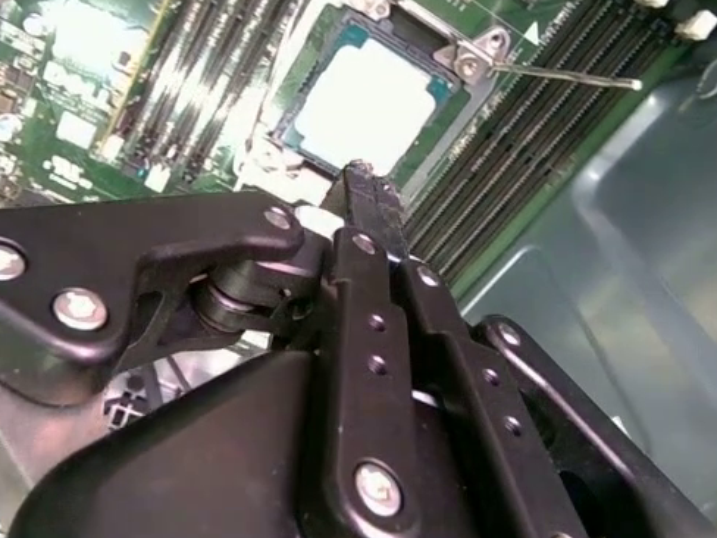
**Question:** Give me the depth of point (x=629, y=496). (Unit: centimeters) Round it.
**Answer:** 10 centimeters

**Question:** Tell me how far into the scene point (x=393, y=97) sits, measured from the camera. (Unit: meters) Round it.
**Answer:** 0.22 meters

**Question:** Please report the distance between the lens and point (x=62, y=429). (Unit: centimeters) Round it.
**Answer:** 7 centimeters

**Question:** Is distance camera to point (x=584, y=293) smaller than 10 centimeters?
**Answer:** no

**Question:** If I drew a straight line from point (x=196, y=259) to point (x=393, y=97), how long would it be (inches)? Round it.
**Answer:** 6 inches

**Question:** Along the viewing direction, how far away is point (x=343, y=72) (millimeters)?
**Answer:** 210 millimeters

